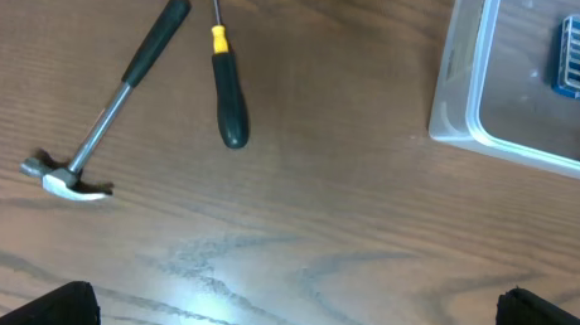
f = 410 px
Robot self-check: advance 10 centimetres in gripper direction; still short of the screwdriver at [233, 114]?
Yes.
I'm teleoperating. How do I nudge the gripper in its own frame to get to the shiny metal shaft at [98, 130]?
Left by 16.0 centimetres, down by 4.8 centimetres and forward by 23.3 centimetres.
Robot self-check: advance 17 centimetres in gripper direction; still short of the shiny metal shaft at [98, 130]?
Yes.
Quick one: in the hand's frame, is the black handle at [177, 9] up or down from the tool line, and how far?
Up by 3.9 centimetres.
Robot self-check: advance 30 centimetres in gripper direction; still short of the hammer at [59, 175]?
No.
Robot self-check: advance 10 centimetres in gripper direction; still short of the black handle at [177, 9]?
Yes.
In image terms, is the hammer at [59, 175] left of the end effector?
Yes.
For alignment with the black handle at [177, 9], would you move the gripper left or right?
left
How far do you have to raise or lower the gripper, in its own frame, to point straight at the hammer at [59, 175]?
Down by 7.5 centimetres.
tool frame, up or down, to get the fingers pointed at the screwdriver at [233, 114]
Down.
